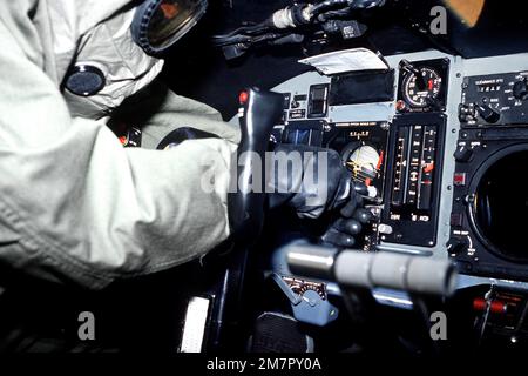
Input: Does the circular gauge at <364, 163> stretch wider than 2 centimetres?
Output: yep
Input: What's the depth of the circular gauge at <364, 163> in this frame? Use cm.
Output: around 103.4 centimetres
